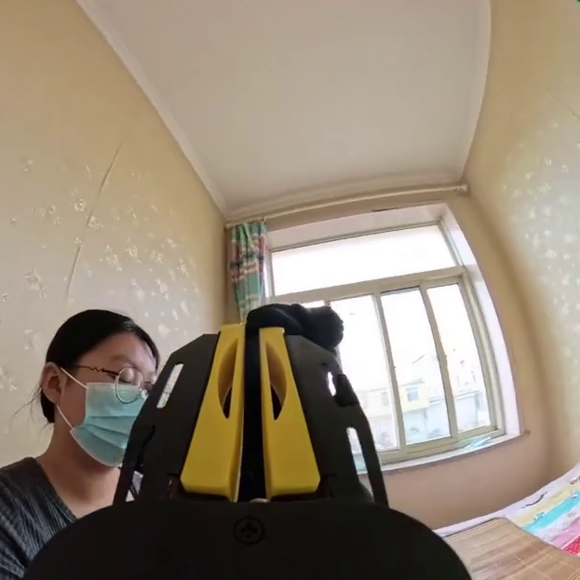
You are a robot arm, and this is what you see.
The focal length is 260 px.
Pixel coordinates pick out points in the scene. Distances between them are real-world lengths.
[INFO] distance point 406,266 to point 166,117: 244 cm
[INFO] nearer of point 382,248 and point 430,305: Point 430,305
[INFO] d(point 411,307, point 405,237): 77 cm
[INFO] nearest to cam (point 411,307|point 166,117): Point 166,117
